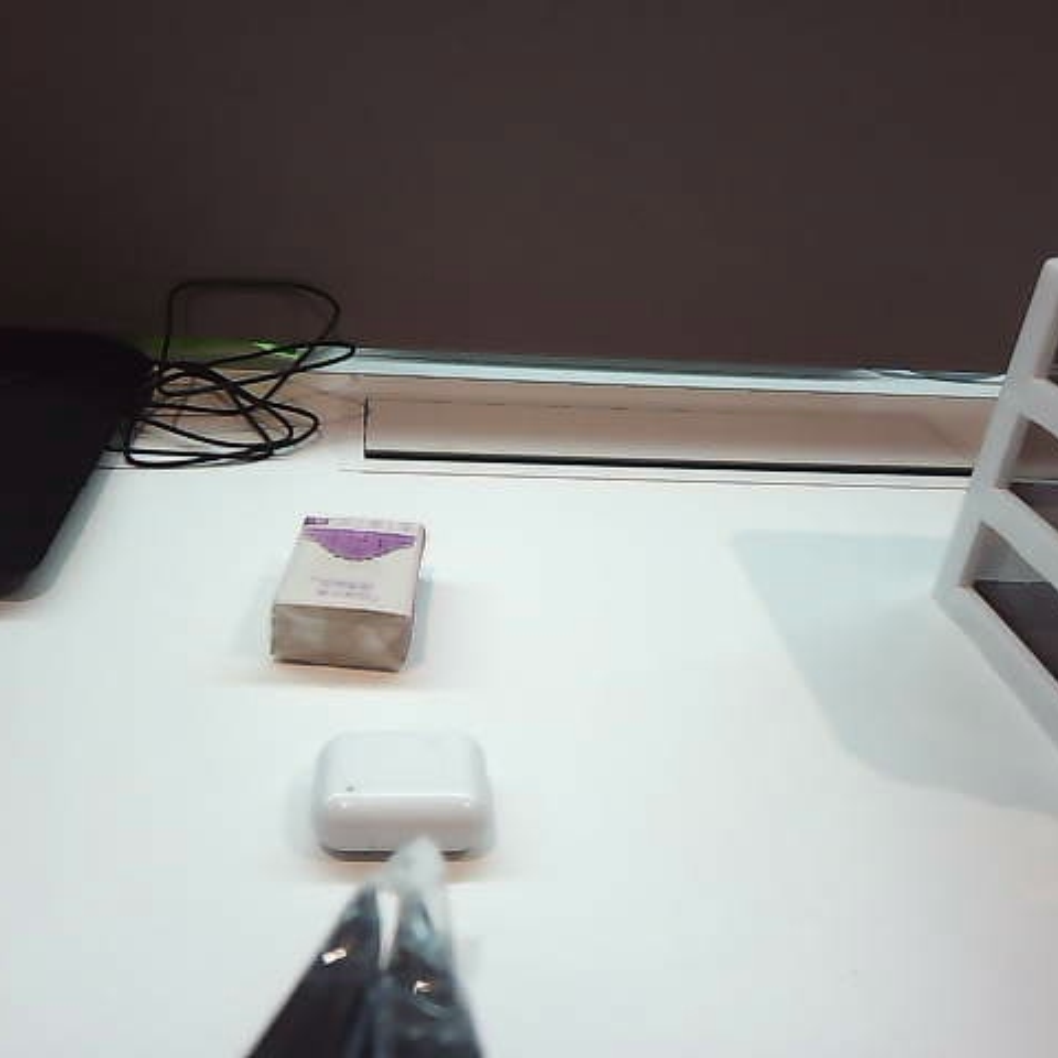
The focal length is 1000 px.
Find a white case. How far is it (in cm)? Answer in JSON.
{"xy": [400, 790], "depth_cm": 31.4}
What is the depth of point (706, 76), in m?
0.609
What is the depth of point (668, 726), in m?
0.376
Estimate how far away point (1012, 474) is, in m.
0.428
